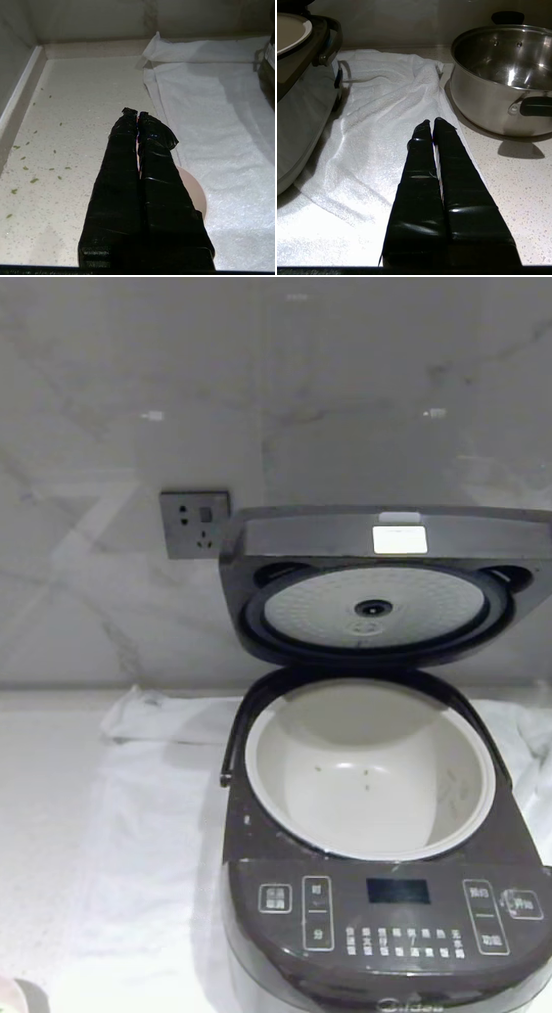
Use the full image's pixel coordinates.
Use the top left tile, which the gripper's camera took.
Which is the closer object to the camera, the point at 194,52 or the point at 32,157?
the point at 32,157

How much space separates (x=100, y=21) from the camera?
61.7 cm

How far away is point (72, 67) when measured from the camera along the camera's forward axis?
621mm

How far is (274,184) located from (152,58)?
0.363 metres

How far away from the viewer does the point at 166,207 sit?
3.10 inches

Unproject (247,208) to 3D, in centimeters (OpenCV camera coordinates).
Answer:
(14.4, 9.4, 34.3)

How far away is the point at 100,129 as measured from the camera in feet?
1.497

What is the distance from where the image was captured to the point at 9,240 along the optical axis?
11.96 inches

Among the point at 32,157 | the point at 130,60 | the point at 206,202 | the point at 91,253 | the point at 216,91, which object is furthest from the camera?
the point at 130,60

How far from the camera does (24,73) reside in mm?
527

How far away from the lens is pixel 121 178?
3.53 inches

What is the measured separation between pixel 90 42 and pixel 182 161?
0.424 metres

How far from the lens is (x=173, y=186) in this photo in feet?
0.288

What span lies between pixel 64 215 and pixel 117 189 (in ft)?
0.918

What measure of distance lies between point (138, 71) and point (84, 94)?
15.0 cm

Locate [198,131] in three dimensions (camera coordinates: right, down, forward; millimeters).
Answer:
(107, -10, 451)

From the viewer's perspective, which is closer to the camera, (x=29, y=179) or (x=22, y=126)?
(x=29, y=179)
